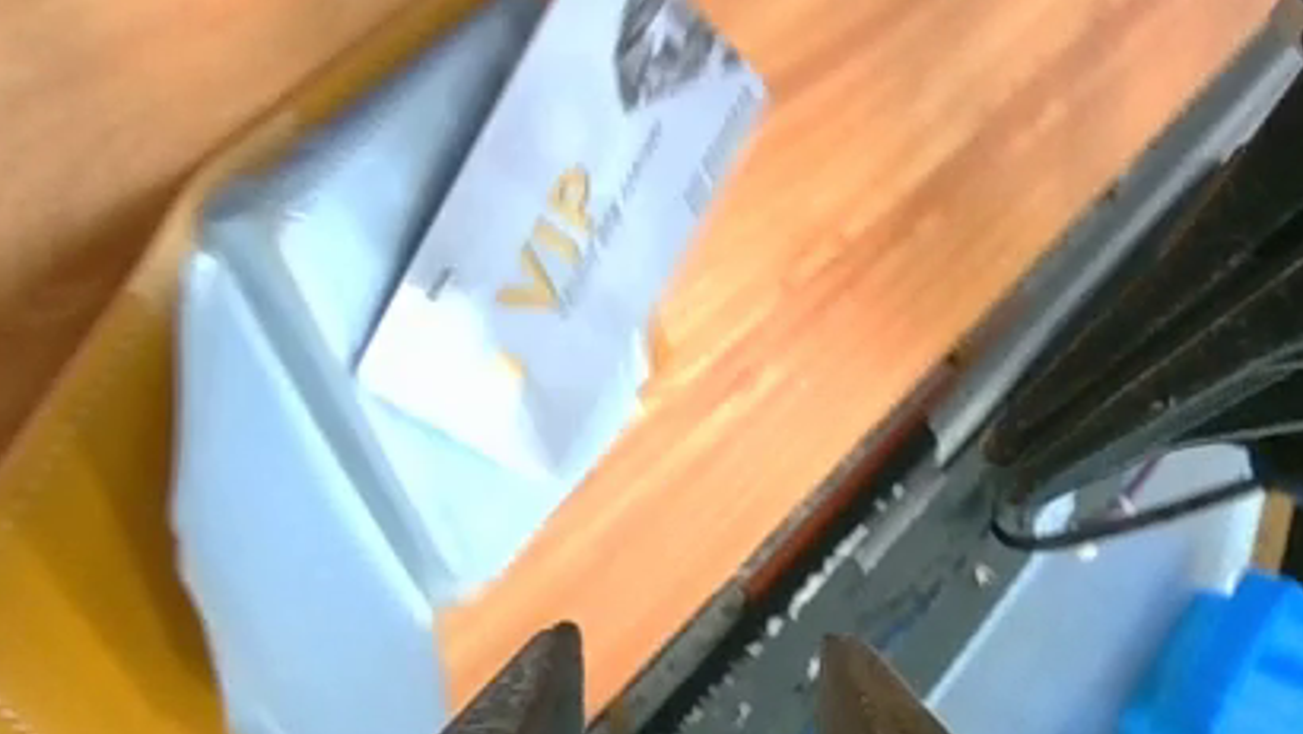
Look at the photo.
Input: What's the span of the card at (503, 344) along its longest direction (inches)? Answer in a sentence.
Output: At full length, the card at (503, 344) measures close to 3.4 in.
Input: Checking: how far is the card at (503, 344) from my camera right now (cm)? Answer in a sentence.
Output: The estimated depth of the card at (503, 344) from the camera is 24.4 cm.
